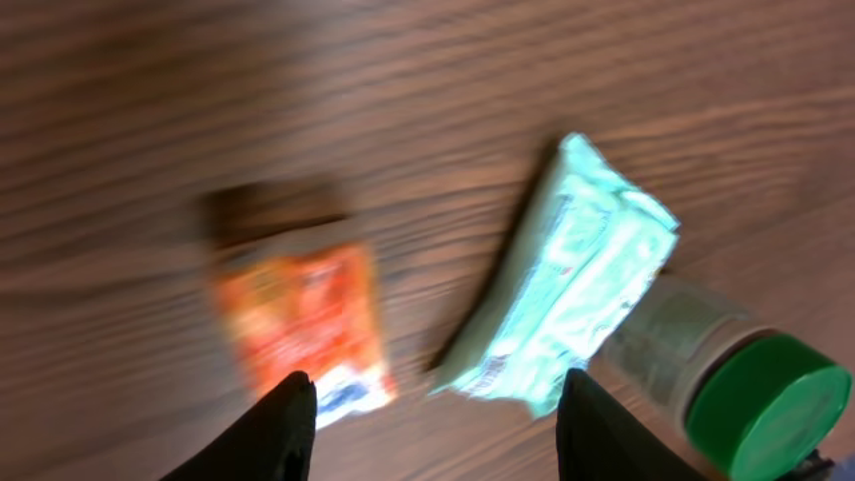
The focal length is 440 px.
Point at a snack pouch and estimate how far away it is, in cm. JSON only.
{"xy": [595, 239], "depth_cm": 17.1}
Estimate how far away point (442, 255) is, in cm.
18.6
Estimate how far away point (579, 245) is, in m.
0.17
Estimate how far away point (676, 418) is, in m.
0.20
